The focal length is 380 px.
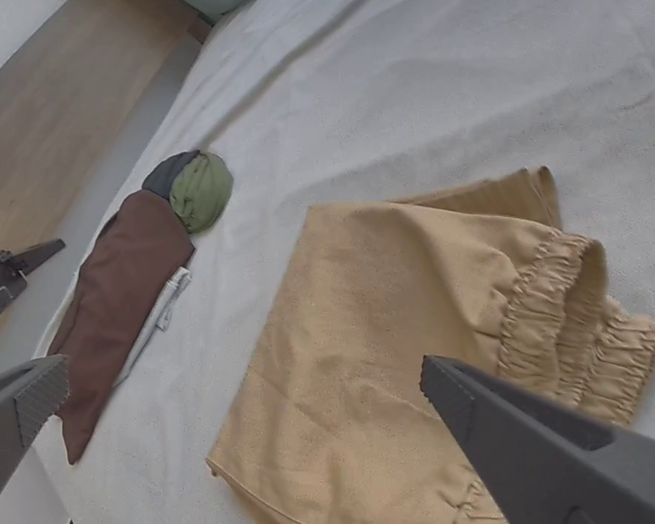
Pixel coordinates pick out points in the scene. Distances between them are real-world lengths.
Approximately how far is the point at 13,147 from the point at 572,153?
1.115 meters

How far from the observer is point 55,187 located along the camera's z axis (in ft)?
2.728

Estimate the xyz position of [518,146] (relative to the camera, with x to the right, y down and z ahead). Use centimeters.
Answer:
(14.2, -7.7, 26.5)

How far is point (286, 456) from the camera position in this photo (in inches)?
8.82

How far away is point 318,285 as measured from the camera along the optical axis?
284mm

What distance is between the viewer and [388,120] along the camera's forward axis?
373 mm

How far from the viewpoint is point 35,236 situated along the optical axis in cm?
78.9

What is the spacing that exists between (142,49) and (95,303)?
96.3cm

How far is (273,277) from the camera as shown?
1.265ft

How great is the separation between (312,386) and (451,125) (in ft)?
0.771

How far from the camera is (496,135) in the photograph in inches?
11.08

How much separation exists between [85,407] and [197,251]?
27.9cm

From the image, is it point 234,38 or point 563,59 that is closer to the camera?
point 563,59

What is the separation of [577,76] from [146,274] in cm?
54.1

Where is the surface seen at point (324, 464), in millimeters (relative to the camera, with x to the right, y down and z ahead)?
(2, 116, 217)

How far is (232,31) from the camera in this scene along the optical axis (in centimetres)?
101.4

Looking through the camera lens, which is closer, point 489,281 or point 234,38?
point 489,281

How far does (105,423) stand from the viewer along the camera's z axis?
45.1 centimetres

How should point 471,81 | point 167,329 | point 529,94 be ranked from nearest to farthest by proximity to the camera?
point 529,94 < point 471,81 < point 167,329

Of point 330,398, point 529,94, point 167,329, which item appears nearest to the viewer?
point 330,398

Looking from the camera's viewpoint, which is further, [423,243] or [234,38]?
[234,38]

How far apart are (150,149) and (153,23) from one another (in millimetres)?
559

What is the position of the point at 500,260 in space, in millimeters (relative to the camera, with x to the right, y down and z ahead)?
(94, 2, 207)
